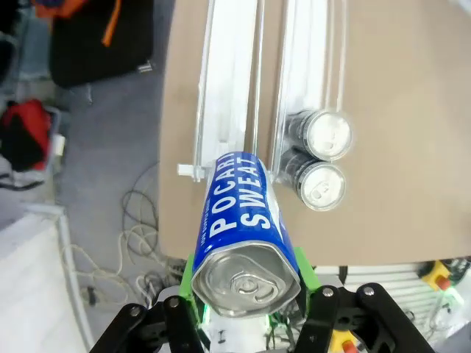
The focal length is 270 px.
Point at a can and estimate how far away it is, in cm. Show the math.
Location: (321, 132)
Endpoints: (319, 110), (319, 159)
Size in pixels = 159 − 110 = 49 px
Real size ≈ 5.2 cm
Distance = focal length × real size ÷ size in pixels = 270 × 5.2 ÷ 49 = 28.7 cm
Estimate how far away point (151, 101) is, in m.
1.266
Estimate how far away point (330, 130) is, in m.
0.273
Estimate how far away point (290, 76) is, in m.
0.390
